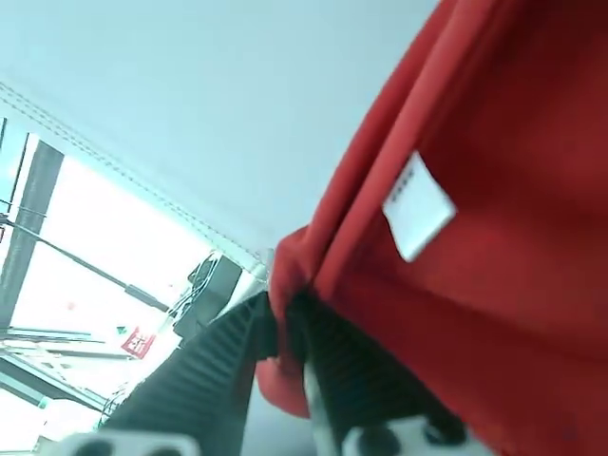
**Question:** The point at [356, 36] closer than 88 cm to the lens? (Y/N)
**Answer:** Y.

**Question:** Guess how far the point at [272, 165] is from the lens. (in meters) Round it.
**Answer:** Roughly 0.63 m.

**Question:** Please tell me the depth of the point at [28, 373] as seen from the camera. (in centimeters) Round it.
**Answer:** Roughly 243 cm.

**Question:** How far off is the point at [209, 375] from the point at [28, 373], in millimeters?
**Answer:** Roughly 2905 mm.

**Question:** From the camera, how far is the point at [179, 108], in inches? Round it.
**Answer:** Roughly 24 in.

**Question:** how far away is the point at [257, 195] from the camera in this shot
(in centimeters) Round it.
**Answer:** Roughly 65 cm.

